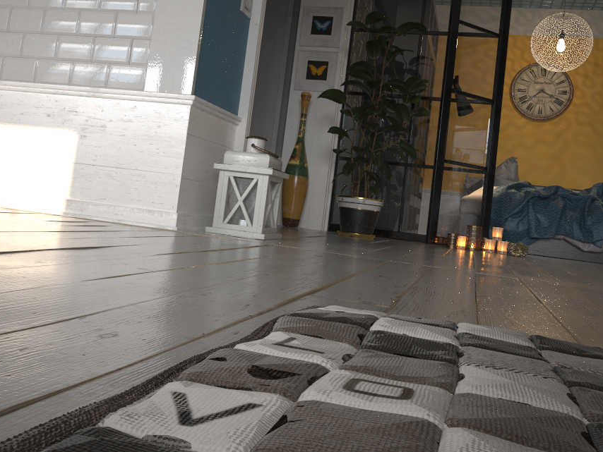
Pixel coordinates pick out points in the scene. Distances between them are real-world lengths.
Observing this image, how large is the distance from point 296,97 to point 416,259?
2915mm

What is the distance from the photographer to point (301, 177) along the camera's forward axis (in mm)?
5036

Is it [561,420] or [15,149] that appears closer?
[561,420]

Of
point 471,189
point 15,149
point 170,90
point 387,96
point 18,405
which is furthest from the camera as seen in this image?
point 387,96

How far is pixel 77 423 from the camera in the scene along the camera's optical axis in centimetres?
39

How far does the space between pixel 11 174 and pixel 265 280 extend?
212cm

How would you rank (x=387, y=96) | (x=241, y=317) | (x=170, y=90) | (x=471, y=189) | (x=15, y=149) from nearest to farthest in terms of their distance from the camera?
(x=241, y=317)
(x=170, y=90)
(x=15, y=149)
(x=471, y=189)
(x=387, y=96)

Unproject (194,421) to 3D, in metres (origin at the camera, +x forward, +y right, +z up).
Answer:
(0.39, -0.06, -0.12)

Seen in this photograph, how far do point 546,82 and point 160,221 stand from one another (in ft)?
20.1

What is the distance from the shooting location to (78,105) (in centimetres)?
288

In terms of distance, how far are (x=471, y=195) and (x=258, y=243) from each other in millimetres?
2910

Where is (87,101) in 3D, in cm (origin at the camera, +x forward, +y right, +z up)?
(287, -99, 58)

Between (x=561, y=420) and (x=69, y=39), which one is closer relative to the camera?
(x=561, y=420)

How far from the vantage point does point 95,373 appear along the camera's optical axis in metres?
0.55

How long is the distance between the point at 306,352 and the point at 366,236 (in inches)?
159

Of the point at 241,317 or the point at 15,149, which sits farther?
the point at 15,149

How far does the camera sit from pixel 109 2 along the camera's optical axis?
281 cm

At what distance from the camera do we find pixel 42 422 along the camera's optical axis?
16.9 inches

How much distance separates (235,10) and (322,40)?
2339mm

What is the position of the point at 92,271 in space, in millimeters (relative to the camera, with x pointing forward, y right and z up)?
(1167, -382, -83)

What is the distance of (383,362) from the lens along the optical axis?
602mm

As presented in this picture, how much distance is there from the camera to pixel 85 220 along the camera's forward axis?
2718 millimetres

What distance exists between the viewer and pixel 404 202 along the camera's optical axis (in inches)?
207
